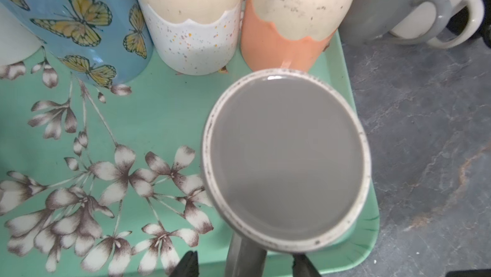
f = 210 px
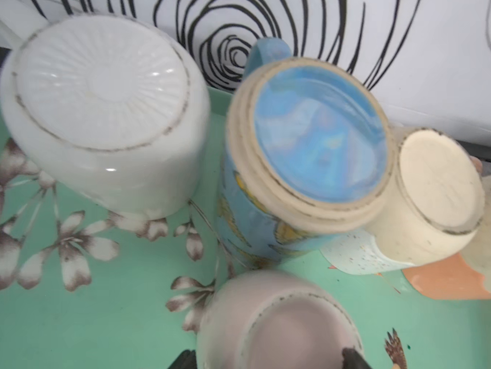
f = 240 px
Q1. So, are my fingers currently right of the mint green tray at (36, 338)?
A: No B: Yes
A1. B: Yes

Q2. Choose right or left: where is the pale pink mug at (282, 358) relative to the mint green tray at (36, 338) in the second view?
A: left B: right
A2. B: right

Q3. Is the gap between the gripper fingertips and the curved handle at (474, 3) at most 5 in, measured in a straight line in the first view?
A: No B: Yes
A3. A: No

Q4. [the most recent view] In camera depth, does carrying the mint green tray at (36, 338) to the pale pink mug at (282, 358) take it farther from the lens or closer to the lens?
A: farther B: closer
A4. B: closer

